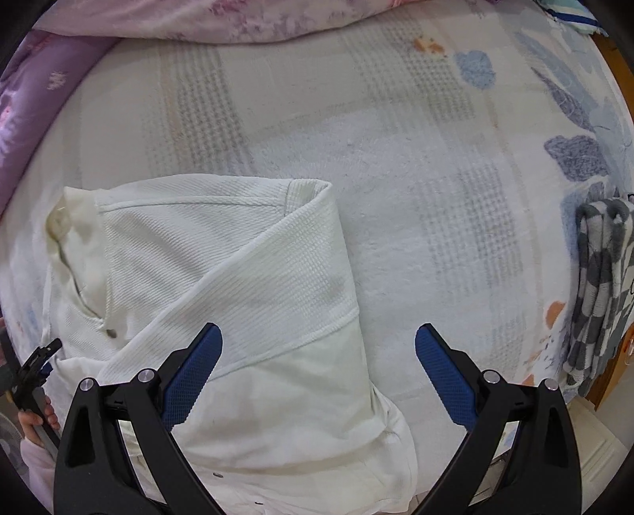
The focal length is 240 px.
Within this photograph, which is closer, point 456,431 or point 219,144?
point 219,144

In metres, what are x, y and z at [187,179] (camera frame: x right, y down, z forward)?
(-0.129, -0.081, 0.211)

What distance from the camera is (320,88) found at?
196mm

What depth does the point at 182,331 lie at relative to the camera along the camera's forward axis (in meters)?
0.184

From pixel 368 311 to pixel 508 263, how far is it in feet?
0.576

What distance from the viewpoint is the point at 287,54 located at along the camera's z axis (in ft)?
0.592

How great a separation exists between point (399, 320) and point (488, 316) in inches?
4.56

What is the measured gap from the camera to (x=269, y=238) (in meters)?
0.190

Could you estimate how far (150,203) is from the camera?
205mm

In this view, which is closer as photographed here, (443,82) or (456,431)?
(443,82)

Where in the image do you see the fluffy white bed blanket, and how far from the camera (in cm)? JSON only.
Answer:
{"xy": [416, 166], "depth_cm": 20.8}

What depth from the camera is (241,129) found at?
8.09 inches

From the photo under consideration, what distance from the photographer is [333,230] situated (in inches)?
8.07

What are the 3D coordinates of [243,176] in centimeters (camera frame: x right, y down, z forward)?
(-6.8, -7.9, 21.4)

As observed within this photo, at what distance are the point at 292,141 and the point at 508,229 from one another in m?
0.248

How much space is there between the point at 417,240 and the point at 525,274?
16.2 cm

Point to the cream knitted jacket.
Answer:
(222, 285)

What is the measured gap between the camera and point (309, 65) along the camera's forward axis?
0.191m
